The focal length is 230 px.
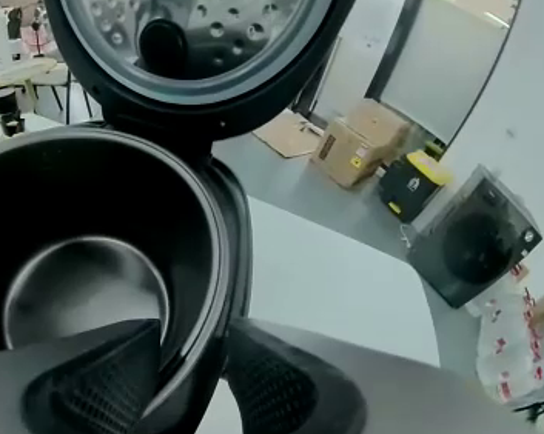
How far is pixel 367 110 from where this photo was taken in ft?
7.08

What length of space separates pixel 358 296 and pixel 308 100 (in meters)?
2.97

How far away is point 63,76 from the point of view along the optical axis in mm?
1164

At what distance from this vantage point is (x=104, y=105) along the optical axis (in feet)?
0.57

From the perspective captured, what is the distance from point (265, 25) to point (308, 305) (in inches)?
14.39

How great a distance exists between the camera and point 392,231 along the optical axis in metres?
2.03

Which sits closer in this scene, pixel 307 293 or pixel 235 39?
pixel 235 39

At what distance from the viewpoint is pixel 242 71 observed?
6.15 inches

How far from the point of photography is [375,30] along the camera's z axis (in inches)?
81.83

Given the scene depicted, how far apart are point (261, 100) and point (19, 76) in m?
1.28

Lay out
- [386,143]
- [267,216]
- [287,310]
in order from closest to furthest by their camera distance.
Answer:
[287,310] < [267,216] < [386,143]

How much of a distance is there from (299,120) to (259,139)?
0.89m

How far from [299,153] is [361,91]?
3.573 ft

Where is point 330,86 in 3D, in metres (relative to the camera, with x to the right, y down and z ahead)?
(0.779, -1.542, 2.676)

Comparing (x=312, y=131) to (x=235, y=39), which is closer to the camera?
(x=235, y=39)

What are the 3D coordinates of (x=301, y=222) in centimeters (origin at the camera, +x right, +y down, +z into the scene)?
(6.0, 1.1, 48.8)

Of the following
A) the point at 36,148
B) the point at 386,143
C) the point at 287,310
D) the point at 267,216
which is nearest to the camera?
the point at 36,148

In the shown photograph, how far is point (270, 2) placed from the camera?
12.2 cm

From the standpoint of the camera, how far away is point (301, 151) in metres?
2.35

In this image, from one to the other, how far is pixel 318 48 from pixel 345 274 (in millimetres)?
391

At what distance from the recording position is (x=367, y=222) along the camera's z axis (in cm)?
198.6

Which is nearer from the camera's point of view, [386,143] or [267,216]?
[267,216]

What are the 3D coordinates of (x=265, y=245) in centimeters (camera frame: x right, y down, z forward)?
(-1.0, 5.0, 41.7)
